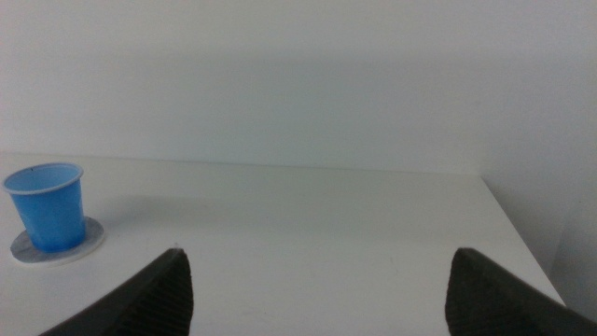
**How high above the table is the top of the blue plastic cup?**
around 3.1 in

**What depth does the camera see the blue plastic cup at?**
around 16.2 in

